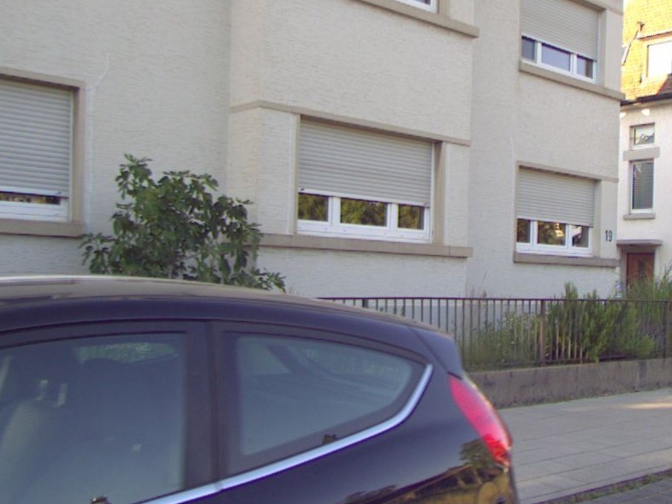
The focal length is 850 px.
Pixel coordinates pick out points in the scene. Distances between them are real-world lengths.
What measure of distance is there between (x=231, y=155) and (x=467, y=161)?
4.26 meters

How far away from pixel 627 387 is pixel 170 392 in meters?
8.42

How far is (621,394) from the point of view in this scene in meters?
9.91

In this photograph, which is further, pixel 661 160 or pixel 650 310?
pixel 661 160

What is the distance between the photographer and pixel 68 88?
933 cm

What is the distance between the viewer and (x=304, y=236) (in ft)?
33.4

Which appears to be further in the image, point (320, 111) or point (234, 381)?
point (320, 111)

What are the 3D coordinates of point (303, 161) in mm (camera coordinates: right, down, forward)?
(-378, -1051, 10395)

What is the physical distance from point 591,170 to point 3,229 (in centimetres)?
1024

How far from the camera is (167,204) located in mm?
8619

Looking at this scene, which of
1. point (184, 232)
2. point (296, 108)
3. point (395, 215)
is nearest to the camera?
point (184, 232)

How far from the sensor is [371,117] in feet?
35.5

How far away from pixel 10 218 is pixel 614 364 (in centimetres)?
709

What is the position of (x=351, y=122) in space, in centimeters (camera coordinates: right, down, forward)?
(21, -157, 1081)

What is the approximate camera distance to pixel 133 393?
3.29m

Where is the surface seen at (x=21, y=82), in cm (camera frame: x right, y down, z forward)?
(-320, -166, 905)

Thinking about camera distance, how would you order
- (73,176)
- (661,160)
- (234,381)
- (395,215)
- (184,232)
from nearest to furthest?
(234,381) → (184,232) → (73,176) → (395,215) → (661,160)

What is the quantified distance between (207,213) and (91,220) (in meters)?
1.23

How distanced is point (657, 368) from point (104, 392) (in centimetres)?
932

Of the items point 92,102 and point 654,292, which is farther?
point 654,292

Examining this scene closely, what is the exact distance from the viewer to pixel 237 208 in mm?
9077

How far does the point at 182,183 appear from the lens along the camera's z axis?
346 inches

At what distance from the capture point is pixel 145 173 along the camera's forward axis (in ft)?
28.4
